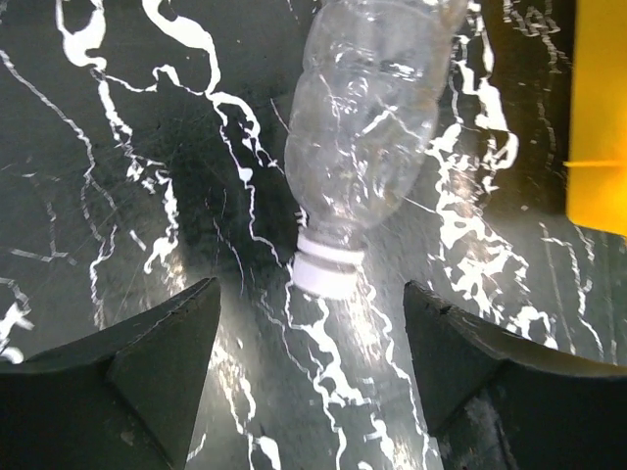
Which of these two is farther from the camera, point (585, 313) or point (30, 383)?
point (585, 313)

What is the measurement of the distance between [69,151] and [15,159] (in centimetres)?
2.3

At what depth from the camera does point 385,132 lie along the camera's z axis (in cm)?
14.8

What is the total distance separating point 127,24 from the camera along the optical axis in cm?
17.2

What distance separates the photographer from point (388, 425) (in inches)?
9.55

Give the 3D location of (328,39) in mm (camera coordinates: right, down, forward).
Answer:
(5, -74, 142)

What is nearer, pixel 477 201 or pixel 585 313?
pixel 477 201

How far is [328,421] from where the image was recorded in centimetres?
23.4

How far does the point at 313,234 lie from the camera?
166mm

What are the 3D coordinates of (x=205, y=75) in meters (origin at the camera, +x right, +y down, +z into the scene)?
(-0.053, -0.078, 0.183)

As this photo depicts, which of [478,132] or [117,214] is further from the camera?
[478,132]

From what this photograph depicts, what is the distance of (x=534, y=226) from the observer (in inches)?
9.18

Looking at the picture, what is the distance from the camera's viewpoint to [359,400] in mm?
235

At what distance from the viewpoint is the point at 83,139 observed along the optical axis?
17.8 centimetres

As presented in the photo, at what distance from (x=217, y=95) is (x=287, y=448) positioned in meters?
0.206

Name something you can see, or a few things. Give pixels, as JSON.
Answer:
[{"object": "clear bottle", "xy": [367, 117]}]

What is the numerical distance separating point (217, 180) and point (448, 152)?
0.127 metres

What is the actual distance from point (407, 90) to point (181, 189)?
0.116 m
